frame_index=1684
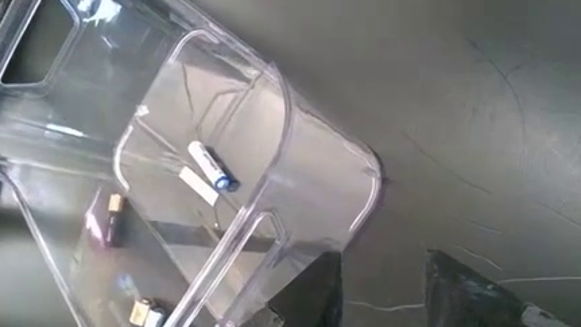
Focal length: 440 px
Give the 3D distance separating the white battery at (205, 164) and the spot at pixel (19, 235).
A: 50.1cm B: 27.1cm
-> B
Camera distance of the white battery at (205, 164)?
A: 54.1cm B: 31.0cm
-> B
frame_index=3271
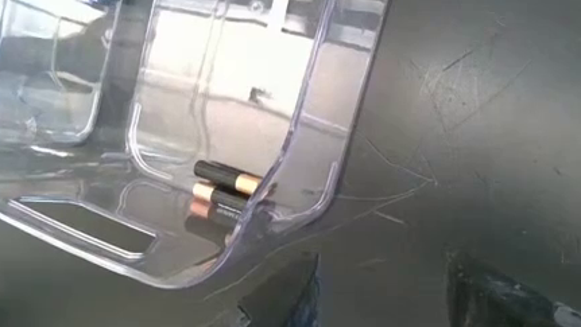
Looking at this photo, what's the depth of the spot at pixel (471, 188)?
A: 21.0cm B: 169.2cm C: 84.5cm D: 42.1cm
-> A
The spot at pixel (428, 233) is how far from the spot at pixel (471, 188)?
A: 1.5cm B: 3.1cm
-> B
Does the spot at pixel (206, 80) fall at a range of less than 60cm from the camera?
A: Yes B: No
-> A
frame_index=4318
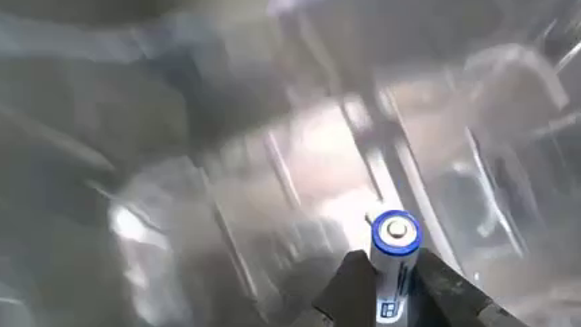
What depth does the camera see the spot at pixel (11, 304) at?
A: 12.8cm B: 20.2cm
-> B
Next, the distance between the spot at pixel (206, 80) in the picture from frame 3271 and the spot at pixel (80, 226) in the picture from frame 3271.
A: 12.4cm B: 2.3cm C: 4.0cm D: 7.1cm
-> A
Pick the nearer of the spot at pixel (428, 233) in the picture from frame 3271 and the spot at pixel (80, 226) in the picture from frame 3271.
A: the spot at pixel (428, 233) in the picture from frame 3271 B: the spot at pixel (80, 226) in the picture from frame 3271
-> B
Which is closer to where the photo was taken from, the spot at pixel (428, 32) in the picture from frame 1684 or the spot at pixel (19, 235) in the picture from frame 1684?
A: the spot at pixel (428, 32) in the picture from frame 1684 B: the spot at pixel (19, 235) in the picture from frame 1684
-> A
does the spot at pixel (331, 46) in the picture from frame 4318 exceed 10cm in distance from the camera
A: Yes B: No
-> A
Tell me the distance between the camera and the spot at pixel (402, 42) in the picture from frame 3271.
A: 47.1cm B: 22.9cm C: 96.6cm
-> B
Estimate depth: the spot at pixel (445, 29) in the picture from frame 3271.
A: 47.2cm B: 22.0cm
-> B
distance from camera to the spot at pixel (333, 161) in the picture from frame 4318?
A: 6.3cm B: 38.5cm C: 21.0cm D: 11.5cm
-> C
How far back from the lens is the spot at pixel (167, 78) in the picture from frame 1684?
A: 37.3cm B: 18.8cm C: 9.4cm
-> A
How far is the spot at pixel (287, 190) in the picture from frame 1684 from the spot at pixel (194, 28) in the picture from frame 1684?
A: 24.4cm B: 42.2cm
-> A
